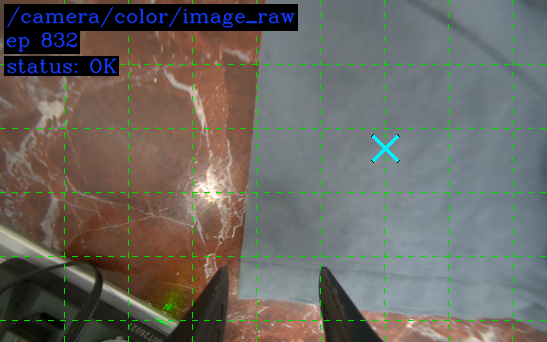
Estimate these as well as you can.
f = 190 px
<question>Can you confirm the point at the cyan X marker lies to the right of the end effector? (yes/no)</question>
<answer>yes</answer>
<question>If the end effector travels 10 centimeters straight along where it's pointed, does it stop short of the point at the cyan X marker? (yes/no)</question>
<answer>no</answer>
